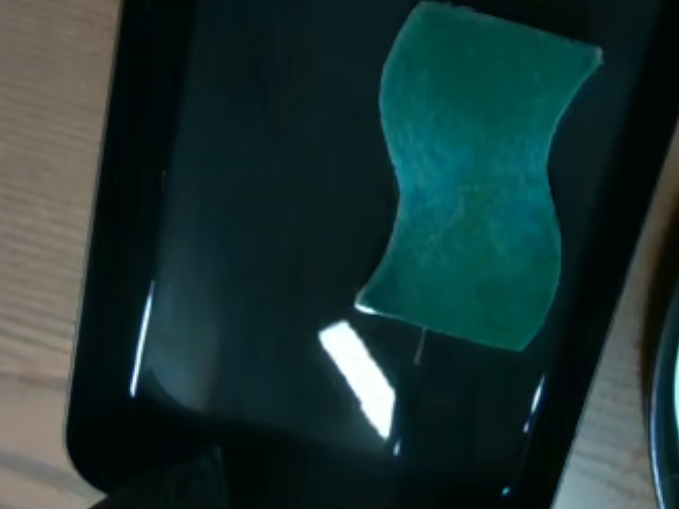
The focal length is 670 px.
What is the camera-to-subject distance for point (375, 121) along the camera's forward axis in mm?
265

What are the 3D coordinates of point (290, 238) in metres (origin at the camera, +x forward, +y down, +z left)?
(0.283, -0.006, 0.019)

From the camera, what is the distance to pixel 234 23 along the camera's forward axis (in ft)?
0.871

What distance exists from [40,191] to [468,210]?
178 mm

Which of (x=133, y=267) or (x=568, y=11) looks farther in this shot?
(x=133, y=267)

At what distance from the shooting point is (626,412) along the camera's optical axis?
0.279m

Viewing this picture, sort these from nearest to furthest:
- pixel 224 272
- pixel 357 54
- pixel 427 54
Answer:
pixel 427 54 < pixel 357 54 < pixel 224 272

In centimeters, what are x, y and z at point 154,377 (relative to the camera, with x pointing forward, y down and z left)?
(30.7, 5.3, 7.8)

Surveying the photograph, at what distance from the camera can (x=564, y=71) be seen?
22.2cm

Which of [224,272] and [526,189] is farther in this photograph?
[224,272]

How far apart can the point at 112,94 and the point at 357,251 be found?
0.106m

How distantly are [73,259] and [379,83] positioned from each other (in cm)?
15.0

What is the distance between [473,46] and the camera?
22.4cm

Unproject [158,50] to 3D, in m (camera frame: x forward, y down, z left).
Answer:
(0.257, -0.074, 0.064)

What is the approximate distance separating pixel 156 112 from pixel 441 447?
7.15 inches

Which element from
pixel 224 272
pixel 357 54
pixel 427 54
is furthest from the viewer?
pixel 224 272

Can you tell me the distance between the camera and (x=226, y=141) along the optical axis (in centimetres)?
27.7

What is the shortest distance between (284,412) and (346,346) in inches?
1.65

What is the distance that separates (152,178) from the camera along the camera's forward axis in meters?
0.278

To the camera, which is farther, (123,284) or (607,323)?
(123,284)

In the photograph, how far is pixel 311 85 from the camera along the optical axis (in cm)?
26.6

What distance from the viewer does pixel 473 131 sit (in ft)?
0.763

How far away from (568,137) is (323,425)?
0.161 m
